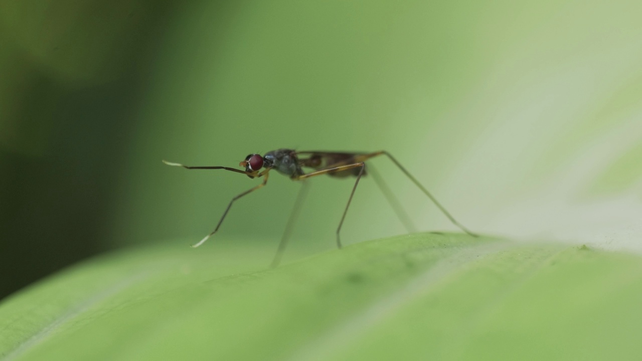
lens-to-stilt-legged fly distance - 0.035 m
pixel (438,128) depth from viewpoint - 0.031 m
camera depth of pixel (64,148) - 0.038 m
pixel (194,197) distance from lens - 0.038 m
